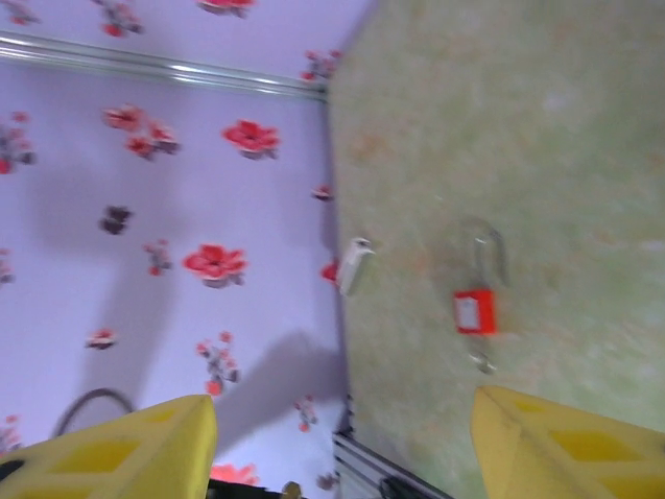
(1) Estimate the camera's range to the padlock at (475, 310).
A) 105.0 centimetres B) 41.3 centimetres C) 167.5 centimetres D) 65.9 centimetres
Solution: B
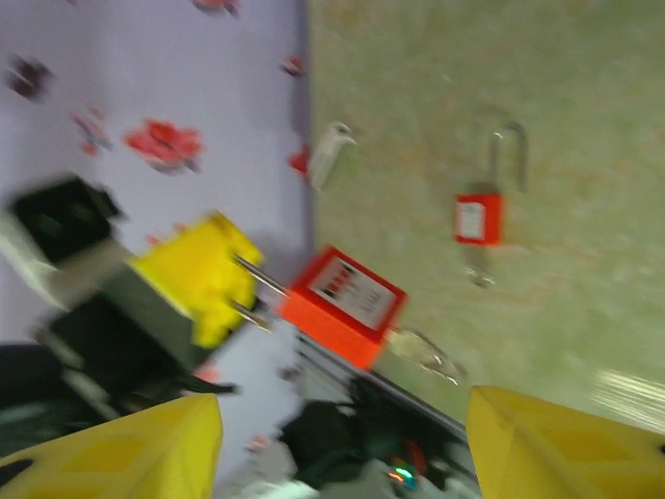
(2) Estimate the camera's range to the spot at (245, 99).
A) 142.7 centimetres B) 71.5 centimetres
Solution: B
